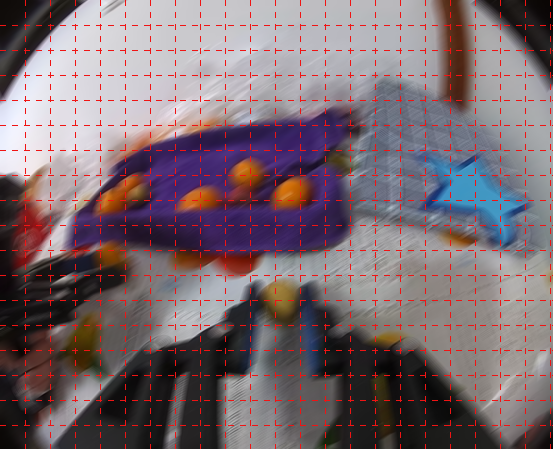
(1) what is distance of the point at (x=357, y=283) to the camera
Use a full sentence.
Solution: From the viewpoint of this photo, the point at (x=357, y=283) is 0.137 m away.
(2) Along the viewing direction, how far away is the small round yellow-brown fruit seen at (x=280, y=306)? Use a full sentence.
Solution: Along the camera's viewing axis, the small round yellow-brown fruit seen at (x=280, y=306) is 0.105 m out.
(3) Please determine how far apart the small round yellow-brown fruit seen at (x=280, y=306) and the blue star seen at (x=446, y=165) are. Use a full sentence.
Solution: The real-world distance between the small round yellow-brown fruit seen at (x=280, y=306) and the blue star seen at (x=446, y=165) is approximately 0.245 m.
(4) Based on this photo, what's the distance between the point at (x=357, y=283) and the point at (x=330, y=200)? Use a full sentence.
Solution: distance from the point at (x=357, y=283) to the point at (x=330, y=200) is roughly 0.061 m
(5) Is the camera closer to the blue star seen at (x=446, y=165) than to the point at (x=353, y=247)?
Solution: nope
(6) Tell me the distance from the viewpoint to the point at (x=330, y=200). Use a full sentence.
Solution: The picture puts the point at (x=330, y=200) at a depth of 0.146 m.
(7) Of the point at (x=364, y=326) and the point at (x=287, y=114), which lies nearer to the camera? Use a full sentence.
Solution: Between the point at (x=364, y=326) and the point at (x=287, y=114), the one that comes first in depth is the point at (x=364, y=326).
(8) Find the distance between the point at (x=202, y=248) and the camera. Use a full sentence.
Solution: The point at (x=202, y=248) appears at a camera distance of 0.169 m.
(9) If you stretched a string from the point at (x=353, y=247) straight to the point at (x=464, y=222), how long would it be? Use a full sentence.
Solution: Between the point at (x=353, y=247) and the point at (x=464, y=222), the distance is 0.107 m.
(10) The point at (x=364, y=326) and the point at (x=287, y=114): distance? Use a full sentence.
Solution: The actual distance between the point at (x=364, y=326) and the point at (x=287, y=114) is close to 0.327 m.
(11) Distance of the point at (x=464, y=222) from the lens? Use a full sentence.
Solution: As far as I can tell, the point at (x=464, y=222) is 0.133 m from the camera.
